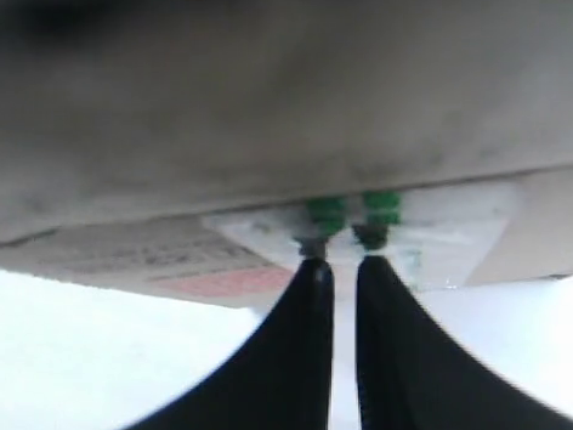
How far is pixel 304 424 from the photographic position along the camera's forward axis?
0.06m

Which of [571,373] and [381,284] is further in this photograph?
[571,373]

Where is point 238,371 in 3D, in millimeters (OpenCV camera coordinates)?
(-6, 19, 77)

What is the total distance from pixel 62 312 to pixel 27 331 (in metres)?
0.02

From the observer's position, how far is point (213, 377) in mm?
74

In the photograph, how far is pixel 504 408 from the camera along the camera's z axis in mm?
66

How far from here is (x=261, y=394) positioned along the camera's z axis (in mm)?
70

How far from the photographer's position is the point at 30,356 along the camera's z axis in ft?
0.92

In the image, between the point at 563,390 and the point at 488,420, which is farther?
the point at 563,390

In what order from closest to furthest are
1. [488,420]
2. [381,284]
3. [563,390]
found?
[488,420] < [381,284] < [563,390]

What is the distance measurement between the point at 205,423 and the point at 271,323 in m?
0.03

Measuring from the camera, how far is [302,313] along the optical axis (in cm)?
9.2

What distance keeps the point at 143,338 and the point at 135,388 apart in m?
0.02

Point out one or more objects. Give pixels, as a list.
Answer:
- green-striped tape (351, 214)

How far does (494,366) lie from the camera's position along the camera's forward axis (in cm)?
24.5

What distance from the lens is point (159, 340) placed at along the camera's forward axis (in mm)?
271

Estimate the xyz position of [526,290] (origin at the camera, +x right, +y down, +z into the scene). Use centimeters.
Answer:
(10.0, 3.2, 24.8)

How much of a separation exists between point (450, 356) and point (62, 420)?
0.23 metres
